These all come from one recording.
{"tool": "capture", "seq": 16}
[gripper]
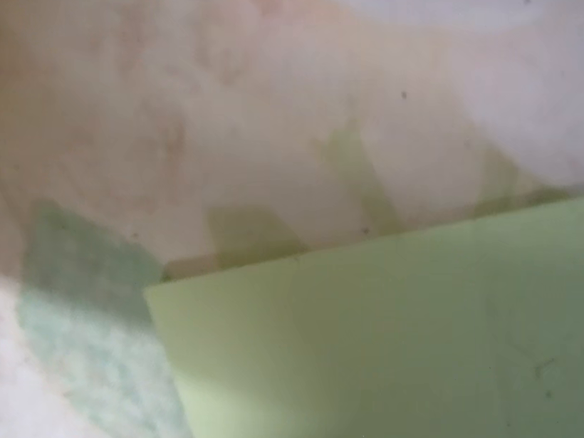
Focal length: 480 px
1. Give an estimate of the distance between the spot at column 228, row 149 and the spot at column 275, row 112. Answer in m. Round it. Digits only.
0.01
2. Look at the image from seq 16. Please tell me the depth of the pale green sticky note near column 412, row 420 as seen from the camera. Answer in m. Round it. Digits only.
0.08
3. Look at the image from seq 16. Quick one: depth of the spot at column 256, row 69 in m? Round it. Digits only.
0.08
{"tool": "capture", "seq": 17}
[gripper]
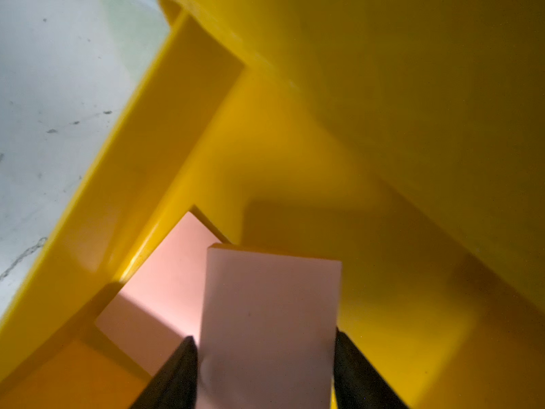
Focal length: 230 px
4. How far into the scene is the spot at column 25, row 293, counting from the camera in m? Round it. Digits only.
0.06
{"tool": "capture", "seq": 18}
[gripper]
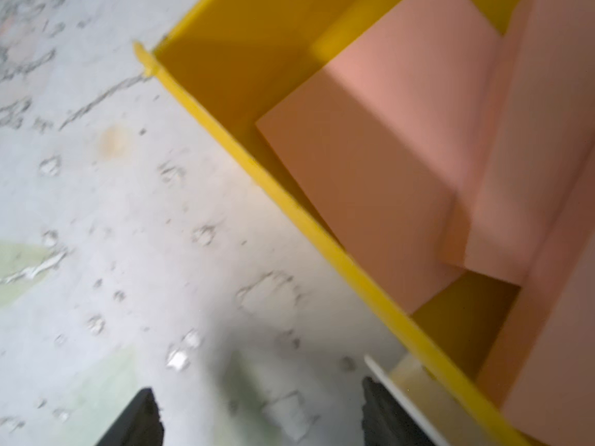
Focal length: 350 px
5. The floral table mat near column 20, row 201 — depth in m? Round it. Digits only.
0.12
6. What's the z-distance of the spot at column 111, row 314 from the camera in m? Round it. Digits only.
0.12
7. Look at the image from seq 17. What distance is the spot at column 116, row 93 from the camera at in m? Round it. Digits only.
0.12
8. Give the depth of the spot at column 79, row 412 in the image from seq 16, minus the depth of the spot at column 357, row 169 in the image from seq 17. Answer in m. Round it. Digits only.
-0.03
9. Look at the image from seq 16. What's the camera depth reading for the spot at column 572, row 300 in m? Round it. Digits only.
0.07
